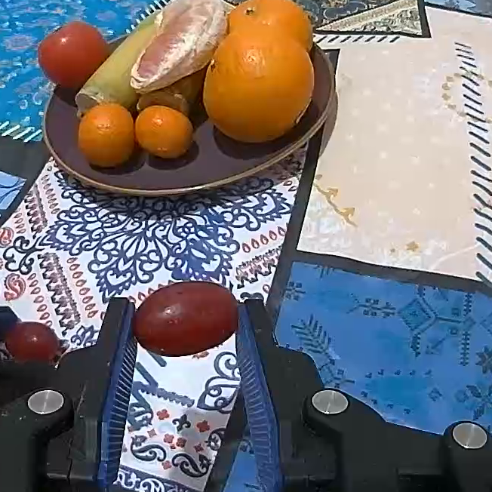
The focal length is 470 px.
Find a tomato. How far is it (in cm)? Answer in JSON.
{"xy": [75, 50], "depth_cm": 30.0}
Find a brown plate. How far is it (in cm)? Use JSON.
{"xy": [217, 160], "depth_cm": 27.0}
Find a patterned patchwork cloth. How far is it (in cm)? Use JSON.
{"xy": [468, 251], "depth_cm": 20.3}
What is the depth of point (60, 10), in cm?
46.9
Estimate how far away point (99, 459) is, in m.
0.068
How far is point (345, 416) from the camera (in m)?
0.072
